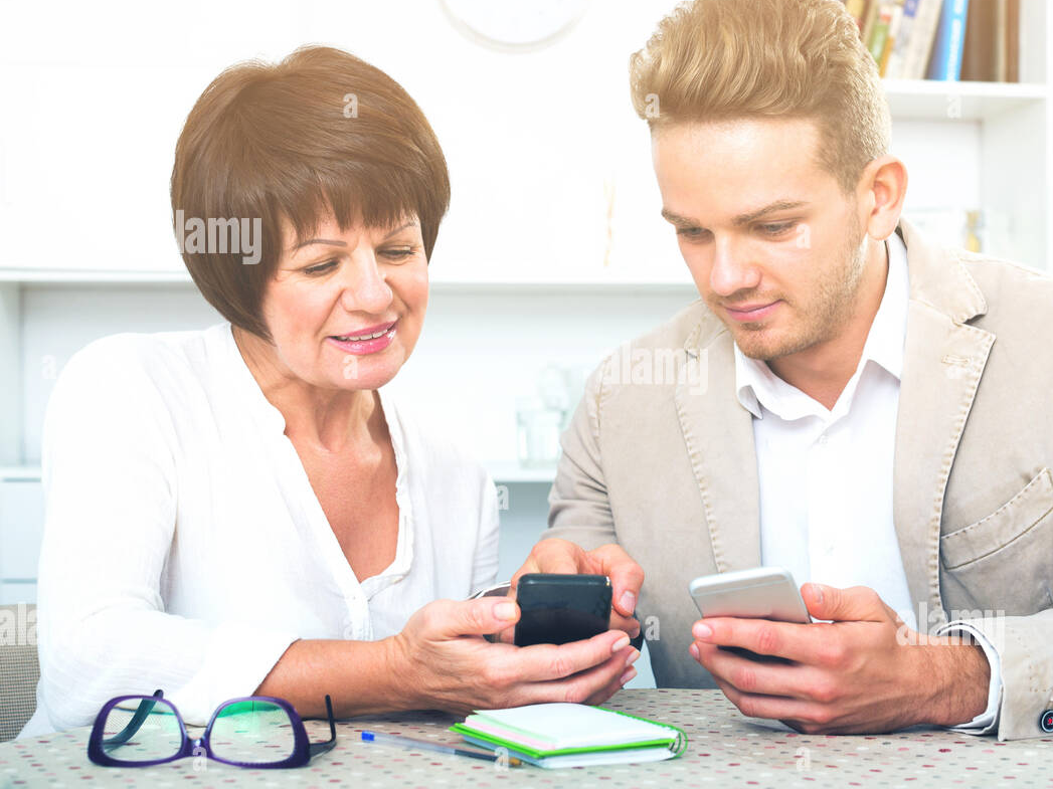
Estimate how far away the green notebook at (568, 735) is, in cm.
108.1
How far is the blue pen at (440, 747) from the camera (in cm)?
111.4
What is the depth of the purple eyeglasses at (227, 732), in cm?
111.0
